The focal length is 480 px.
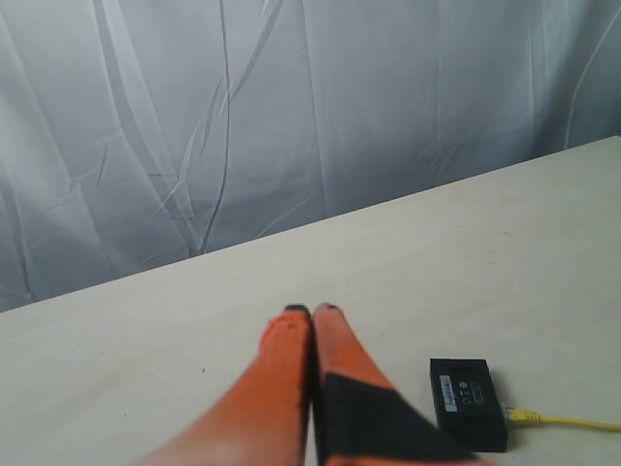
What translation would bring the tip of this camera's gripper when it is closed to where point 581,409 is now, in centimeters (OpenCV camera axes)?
(24.7, 14.8, 32.0)

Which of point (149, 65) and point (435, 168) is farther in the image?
point (435, 168)

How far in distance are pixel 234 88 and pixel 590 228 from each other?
1.895 feet

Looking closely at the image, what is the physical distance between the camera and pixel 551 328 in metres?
0.532

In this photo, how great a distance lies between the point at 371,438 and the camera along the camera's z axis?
0.066m

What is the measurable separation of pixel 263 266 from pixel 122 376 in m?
0.236

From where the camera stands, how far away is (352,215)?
0.800 meters

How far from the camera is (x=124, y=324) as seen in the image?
0.599 m

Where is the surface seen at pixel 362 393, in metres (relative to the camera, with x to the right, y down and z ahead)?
(0.009, 0.030, 0.079)

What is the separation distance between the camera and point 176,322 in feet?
1.952

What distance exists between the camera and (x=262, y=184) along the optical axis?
863 mm

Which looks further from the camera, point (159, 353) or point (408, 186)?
point (408, 186)

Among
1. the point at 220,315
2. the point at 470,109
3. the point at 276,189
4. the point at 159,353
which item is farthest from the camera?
the point at 470,109

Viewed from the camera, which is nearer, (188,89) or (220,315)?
(220,315)

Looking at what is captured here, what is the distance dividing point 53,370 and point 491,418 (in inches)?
18.10

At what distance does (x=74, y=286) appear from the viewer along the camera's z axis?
0.801 meters

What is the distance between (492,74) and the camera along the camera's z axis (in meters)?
0.943

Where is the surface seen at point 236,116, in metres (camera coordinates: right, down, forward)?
(-0.120, -0.157, 0.788)

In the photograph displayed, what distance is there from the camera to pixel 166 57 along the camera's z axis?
2.326 feet

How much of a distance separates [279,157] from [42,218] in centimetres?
39.0

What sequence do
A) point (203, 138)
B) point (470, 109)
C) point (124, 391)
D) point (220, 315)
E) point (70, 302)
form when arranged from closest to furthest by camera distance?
1. point (124, 391)
2. point (220, 315)
3. point (70, 302)
4. point (203, 138)
5. point (470, 109)

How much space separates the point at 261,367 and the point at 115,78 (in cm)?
70.5

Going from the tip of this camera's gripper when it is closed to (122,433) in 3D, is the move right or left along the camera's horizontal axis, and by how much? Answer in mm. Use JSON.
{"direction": "left", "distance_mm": 179}

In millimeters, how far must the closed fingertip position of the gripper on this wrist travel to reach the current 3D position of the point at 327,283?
524

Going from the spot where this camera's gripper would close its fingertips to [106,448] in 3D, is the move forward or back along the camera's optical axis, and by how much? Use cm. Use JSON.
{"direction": "forward", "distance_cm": 32.8}

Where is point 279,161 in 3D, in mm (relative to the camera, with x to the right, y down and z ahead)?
(-52, -89, 855)

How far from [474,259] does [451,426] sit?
0.987ft
